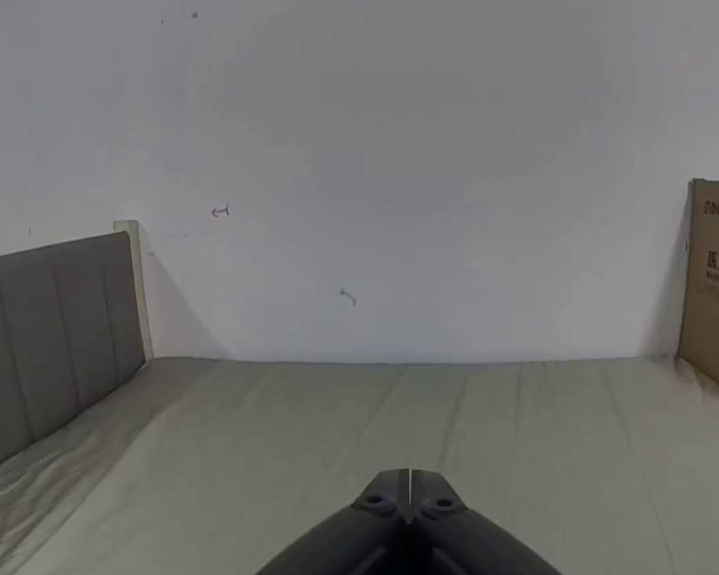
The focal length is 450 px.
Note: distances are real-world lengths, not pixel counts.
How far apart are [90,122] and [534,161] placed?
123.0 centimetres

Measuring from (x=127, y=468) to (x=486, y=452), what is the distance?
23.58 inches

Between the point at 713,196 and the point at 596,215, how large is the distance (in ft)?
1.04

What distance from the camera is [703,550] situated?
382 mm

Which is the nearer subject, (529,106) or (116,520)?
(116,520)

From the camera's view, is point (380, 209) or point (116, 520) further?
point (380, 209)

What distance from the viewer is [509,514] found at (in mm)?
535

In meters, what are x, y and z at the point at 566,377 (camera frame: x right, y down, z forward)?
(0.479, 0.214, 0.960)

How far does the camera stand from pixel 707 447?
594 millimetres

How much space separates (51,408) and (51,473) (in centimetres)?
20.0

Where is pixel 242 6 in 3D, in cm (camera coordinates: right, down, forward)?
(-32.6, -72.6, 101.0)

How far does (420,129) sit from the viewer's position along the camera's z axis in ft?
3.38

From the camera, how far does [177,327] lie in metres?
1.21

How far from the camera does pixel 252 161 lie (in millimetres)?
1093

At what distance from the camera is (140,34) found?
105.1 cm

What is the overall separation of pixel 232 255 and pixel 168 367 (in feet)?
1.14

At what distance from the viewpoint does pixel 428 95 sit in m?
1.01

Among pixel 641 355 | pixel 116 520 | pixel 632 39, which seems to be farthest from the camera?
pixel 641 355

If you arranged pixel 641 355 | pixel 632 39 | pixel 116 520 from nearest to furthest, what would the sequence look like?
pixel 116 520 < pixel 632 39 < pixel 641 355

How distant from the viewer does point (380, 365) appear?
111.0 cm

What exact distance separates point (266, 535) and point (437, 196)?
0.82m

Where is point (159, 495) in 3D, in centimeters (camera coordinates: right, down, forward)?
(-30.8, 31.0, 59.6)
